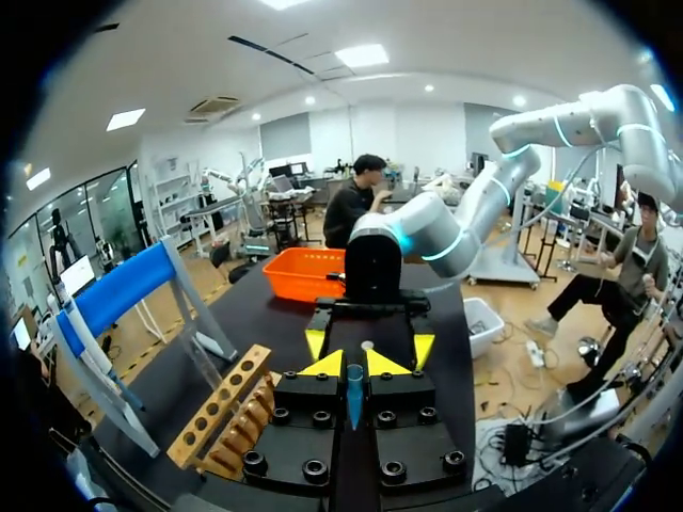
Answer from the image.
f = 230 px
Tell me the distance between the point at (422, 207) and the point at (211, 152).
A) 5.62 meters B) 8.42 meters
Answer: A
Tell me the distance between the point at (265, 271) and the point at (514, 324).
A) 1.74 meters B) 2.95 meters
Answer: A
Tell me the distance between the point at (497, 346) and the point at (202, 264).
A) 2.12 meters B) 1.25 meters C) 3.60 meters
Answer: C
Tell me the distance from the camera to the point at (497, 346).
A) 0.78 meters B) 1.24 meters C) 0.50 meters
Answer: B
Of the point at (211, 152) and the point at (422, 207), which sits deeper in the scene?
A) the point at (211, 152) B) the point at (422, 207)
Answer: A
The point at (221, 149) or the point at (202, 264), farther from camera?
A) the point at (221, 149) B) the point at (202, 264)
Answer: A
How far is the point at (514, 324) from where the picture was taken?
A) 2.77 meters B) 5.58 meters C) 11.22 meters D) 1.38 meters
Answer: D
